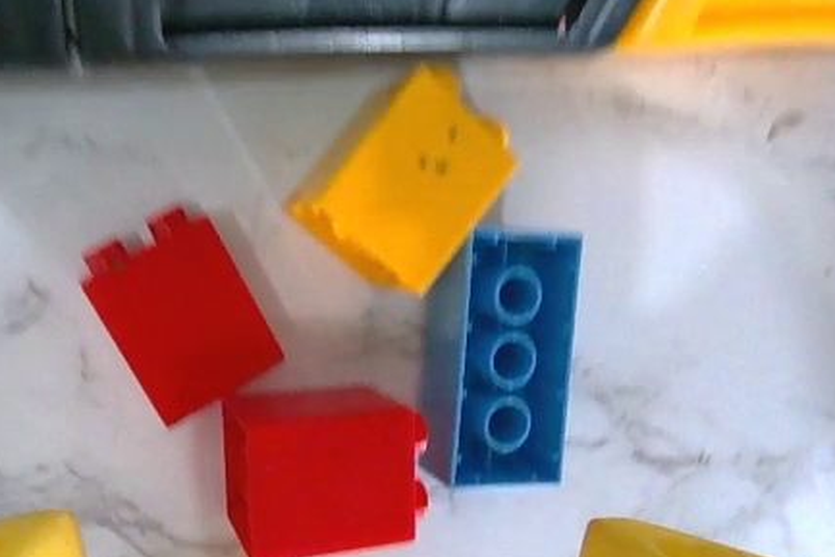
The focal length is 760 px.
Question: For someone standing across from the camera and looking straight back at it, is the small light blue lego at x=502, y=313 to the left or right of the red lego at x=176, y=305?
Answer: Left

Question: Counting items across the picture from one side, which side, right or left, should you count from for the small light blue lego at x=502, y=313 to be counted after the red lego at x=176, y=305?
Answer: Left

